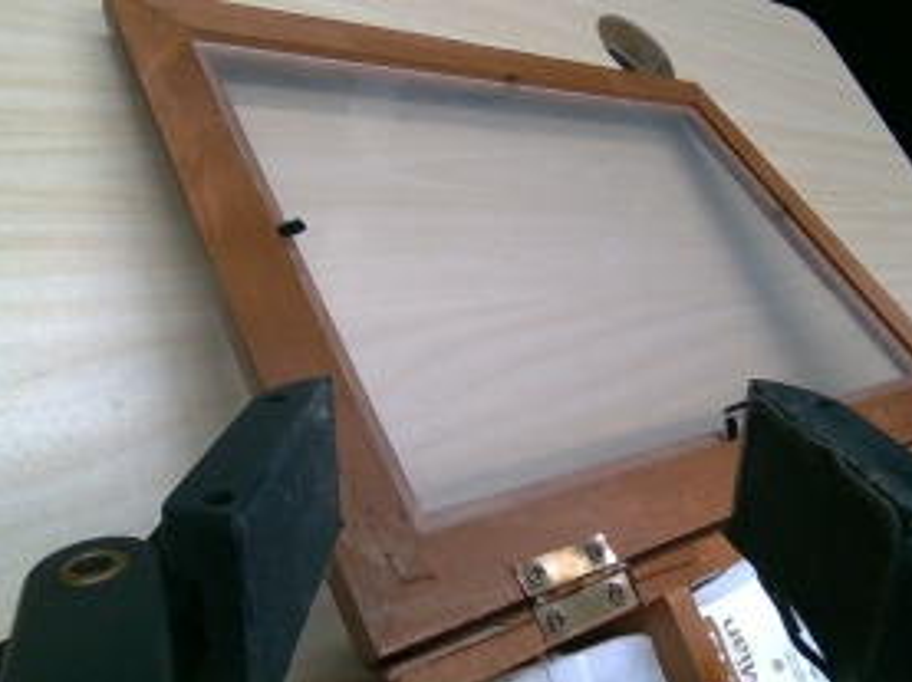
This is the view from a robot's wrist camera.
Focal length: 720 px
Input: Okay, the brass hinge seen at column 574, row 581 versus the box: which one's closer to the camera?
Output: brass hinge
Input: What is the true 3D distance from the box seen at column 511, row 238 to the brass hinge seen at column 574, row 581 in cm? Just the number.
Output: 14
